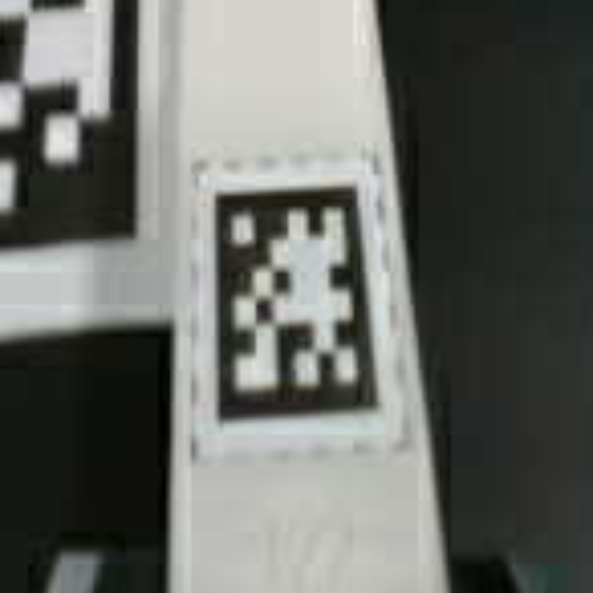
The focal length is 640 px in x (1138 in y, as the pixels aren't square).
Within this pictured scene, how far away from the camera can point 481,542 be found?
0.112 m

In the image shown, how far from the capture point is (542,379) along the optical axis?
0.123 meters

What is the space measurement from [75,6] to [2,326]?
0.165ft

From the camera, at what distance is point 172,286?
124 millimetres

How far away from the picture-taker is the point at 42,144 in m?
0.133

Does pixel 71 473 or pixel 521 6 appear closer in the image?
pixel 71 473

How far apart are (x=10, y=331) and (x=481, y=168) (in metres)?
0.097

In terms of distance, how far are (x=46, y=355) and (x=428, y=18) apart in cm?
9.5

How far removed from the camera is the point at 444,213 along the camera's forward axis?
13.3 centimetres

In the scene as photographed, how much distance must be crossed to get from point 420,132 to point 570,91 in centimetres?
3.5

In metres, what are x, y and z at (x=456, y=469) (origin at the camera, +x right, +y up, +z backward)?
(0.028, -0.017, -0.116)

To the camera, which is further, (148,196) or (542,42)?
(542,42)

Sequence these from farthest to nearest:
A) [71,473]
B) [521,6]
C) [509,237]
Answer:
[521,6] > [509,237] > [71,473]

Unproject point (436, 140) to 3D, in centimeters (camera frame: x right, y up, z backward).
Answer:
(3.0, 1.9, -14.0)

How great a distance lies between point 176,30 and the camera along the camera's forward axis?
14.6 centimetres

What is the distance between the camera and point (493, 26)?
152 mm

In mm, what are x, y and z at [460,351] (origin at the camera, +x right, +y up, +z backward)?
(31, -6, -124)

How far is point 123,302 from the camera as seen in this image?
0.122 metres

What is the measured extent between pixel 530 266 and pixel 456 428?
2.7 centimetres

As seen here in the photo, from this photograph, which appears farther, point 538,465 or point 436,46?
point 436,46

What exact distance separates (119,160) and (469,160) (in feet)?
0.243

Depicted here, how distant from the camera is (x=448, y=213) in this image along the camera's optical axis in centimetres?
13.4

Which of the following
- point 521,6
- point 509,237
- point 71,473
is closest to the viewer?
point 71,473
